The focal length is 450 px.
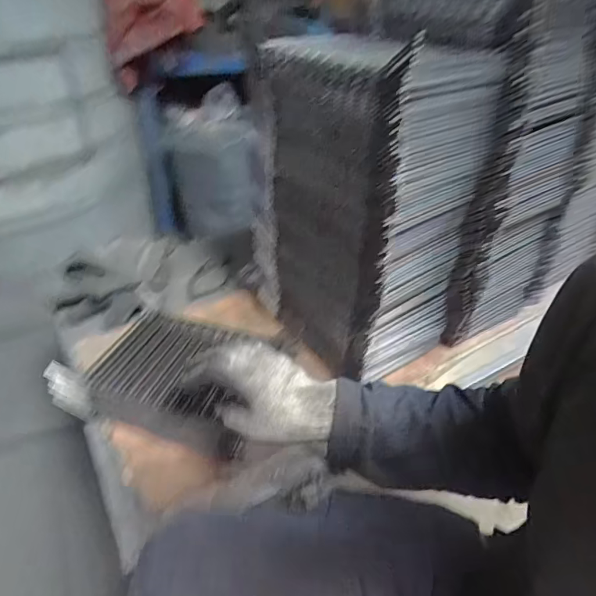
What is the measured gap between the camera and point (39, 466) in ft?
3.31

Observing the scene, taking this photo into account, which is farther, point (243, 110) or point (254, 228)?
point (243, 110)

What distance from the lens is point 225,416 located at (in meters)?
0.48

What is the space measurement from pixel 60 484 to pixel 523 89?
1.15 metres

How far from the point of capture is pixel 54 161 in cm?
127.2

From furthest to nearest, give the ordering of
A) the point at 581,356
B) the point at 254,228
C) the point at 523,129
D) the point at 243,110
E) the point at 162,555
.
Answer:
the point at 243,110 → the point at 254,228 → the point at 523,129 → the point at 162,555 → the point at 581,356

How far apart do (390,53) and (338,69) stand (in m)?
0.19

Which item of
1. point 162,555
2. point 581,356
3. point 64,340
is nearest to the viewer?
point 581,356

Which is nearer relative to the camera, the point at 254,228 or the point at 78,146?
the point at 254,228

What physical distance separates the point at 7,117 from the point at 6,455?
81.0 centimetres

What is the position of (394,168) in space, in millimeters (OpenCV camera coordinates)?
(107, -143, 500)

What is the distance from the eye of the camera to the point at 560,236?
0.84 m

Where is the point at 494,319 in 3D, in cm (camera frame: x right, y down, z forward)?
(36.5, 4.1, 84.0)

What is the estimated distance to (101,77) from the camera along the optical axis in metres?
1.25

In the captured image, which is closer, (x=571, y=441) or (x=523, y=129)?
(x=571, y=441)

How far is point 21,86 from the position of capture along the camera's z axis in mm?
1310

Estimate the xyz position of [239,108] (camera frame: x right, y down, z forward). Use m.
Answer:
(-0.238, -0.763, 1.819)

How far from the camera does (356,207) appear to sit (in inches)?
21.58

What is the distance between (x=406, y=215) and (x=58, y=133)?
108.3 cm

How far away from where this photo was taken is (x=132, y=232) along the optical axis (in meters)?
1.60

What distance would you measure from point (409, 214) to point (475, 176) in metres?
0.13

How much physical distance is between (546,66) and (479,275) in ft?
1.00

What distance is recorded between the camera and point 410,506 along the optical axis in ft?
1.73
